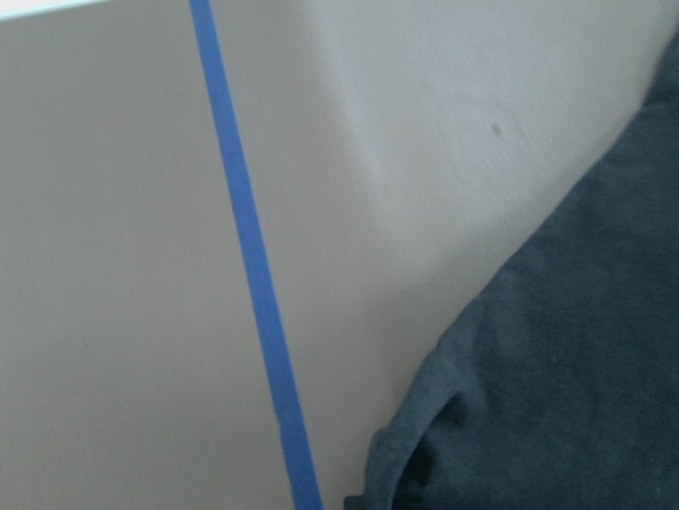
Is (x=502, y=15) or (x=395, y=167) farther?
(x=502, y=15)

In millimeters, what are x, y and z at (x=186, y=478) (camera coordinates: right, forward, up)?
(-57, 187, -84)

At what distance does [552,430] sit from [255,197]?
15.3 cm

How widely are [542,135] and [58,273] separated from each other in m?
0.225

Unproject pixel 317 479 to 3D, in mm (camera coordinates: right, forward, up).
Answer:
(-8, 187, -85)

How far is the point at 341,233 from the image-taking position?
21.7 cm

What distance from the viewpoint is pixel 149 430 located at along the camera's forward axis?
192 millimetres

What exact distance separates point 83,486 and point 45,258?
0.094 metres

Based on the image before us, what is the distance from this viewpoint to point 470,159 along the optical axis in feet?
0.755

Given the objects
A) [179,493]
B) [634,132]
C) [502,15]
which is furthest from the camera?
[502,15]

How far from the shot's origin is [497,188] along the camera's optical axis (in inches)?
8.89

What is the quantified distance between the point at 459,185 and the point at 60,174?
0.592ft

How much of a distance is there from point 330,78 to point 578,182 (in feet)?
0.412

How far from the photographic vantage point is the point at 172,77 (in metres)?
0.241

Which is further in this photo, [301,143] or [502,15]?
[502,15]

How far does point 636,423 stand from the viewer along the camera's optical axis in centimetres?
18.8

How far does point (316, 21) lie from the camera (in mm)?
252

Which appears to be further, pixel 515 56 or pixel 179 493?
pixel 515 56

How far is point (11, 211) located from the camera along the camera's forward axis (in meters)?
0.219

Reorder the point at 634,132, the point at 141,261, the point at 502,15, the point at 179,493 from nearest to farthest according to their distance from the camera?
the point at 179,493, the point at 141,261, the point at 634,132, the point at 502,15

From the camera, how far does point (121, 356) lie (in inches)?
7.88

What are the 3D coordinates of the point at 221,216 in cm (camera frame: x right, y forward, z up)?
(-5.2, 21.9, 1.7)

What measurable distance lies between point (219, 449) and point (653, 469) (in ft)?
0.533
